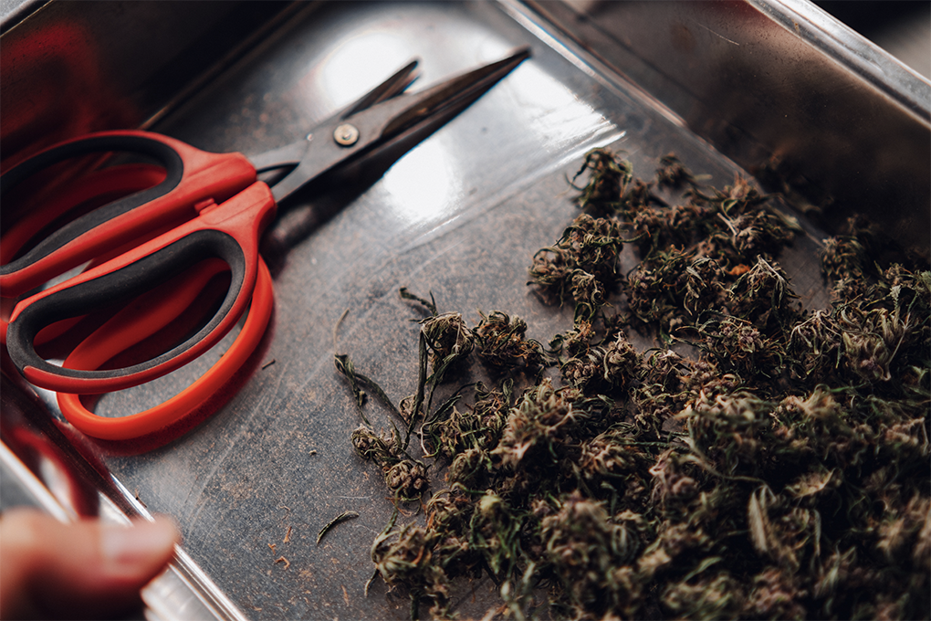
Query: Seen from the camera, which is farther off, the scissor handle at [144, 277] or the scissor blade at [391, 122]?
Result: The scissor blade
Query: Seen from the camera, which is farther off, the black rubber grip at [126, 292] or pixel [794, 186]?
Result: Pixel [794, 186]
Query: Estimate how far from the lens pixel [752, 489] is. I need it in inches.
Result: Roughly 6.5in
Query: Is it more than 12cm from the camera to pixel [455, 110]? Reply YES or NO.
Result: YES
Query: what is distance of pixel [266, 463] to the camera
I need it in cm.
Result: Roughly 20.4cm
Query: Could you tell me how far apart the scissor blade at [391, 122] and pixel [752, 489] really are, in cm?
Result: Roughly 15.7cm
